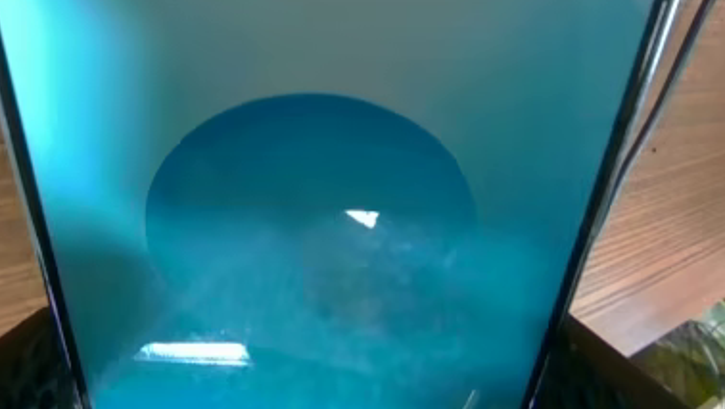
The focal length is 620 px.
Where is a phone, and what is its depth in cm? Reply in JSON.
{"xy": [323, 24], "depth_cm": 6.0}
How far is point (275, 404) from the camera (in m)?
0.09
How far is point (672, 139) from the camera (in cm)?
29.9
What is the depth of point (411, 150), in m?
0.07
